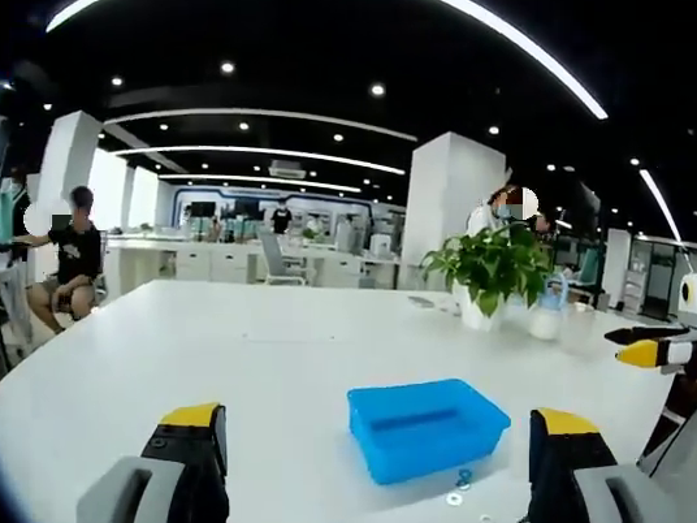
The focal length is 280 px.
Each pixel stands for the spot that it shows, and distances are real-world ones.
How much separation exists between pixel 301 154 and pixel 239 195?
5.172 feet

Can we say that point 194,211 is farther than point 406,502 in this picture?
Yes

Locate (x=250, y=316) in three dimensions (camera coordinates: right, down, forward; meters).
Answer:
(-0.268, 0.145, 0.698)

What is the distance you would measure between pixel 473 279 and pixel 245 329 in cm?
61.2

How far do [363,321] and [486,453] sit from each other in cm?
53.5

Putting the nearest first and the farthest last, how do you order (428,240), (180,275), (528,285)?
1. (528,285)
2. (180,275)
3. (428,240)

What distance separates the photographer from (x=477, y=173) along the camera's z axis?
3.024 meters

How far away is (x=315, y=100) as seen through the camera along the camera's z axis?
118.62 inches

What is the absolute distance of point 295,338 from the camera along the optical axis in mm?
593

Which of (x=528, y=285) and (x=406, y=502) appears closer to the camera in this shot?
(x=406, y=502)

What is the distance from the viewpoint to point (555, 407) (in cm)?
31.3

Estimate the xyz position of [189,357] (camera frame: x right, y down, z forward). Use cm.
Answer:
(-30.2, 17.0, 42.6)

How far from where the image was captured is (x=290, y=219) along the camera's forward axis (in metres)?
5.265

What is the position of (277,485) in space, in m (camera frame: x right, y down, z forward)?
(-0.078, 0.215, 0.195)

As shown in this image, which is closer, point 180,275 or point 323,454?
point 323,454

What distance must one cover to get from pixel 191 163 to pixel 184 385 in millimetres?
6119

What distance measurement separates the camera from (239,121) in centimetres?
359.2

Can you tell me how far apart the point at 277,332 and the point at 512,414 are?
0.519 meters

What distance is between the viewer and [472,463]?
0.748 ft

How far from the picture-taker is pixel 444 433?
28.7 cm

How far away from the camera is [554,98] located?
175.6 cm

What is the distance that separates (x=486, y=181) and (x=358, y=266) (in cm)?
195.1

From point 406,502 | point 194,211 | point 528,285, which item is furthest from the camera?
point 194,211
